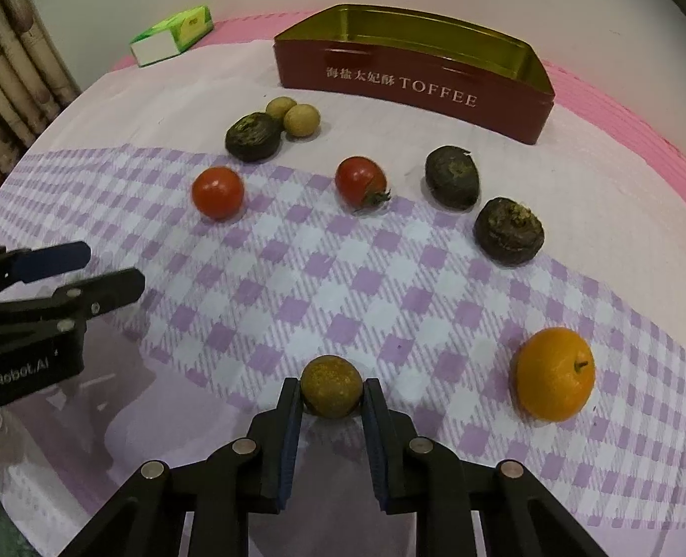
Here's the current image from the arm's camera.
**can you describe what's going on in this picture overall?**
a black gripper is holding a small round brownish item over a table with a purple and white checkered cloth. cherry tomatoes, an orange citrus fruit and some dark and tan round items are spread around, with an open tin at the back. part of another black robot arm shows on the left.

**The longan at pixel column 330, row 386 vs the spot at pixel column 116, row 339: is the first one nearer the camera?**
yes

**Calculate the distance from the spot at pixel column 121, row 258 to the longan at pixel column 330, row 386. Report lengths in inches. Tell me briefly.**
Looks like 6.4in.

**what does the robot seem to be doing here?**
picking up small round food items

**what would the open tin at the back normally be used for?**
holding toffee candies

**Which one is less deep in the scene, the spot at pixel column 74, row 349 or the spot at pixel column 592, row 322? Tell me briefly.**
The spot at pixel column 74, row 349 is closest.

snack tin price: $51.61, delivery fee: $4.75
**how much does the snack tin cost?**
$51.61

